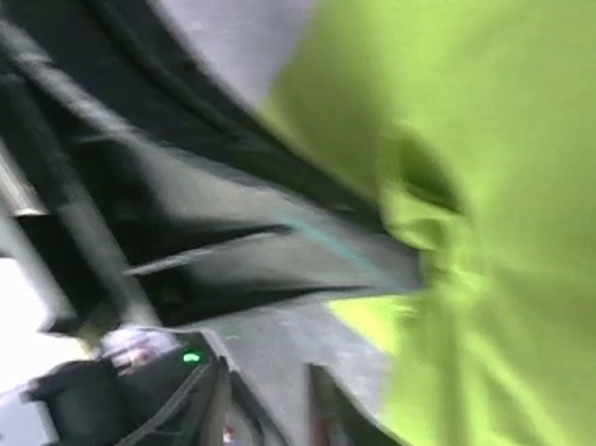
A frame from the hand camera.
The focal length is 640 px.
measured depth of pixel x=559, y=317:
13.8 cm.
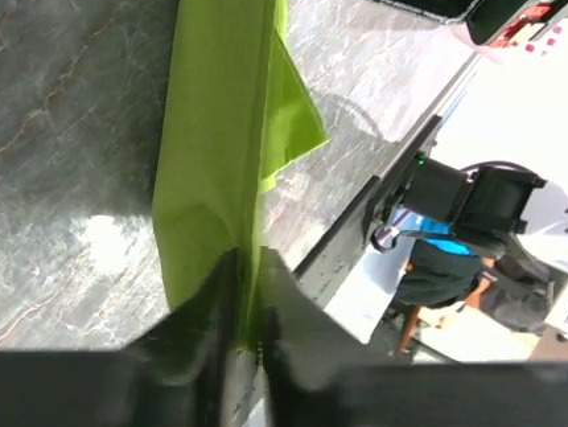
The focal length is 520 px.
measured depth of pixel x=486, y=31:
15.6 cm.
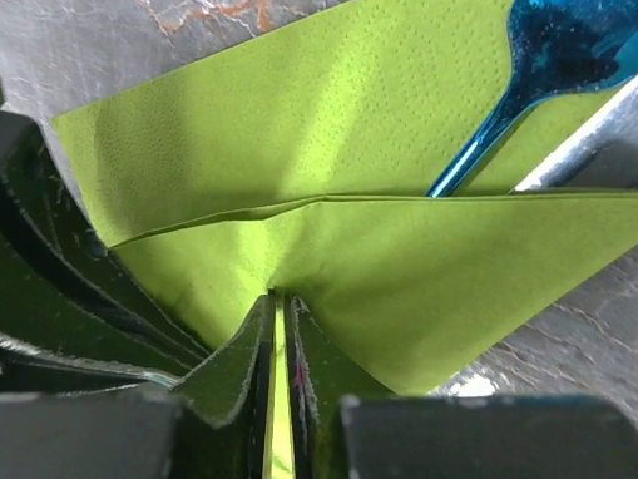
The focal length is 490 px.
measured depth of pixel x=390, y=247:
11.9 cm.
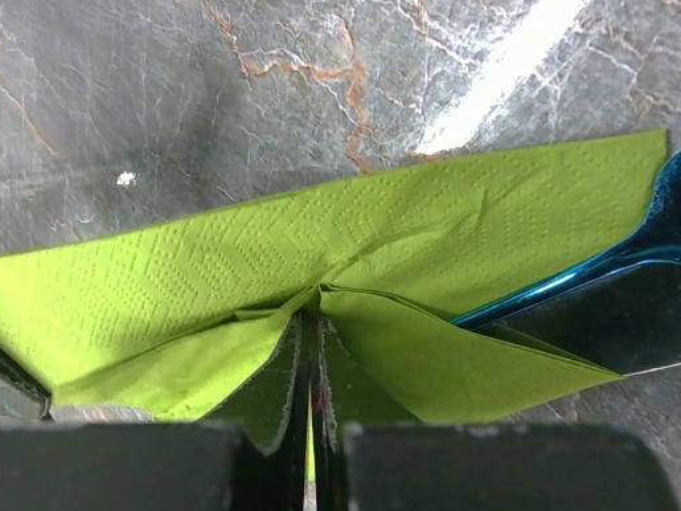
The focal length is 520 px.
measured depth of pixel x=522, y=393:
11.6 cm.
